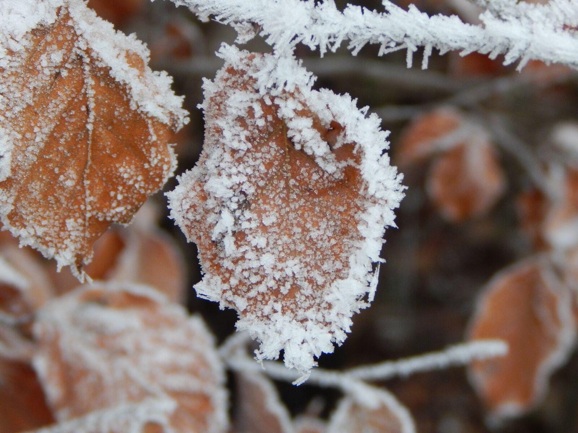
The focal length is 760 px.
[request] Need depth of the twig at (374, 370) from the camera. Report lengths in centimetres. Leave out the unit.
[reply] 17.6
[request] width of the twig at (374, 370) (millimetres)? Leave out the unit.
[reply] 3
